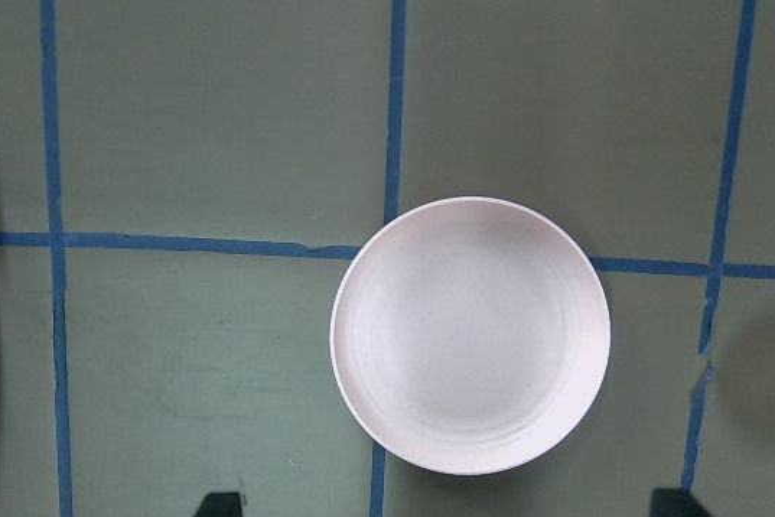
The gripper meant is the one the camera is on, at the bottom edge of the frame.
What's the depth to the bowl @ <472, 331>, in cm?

49.8 centimeters

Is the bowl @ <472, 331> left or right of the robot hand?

right

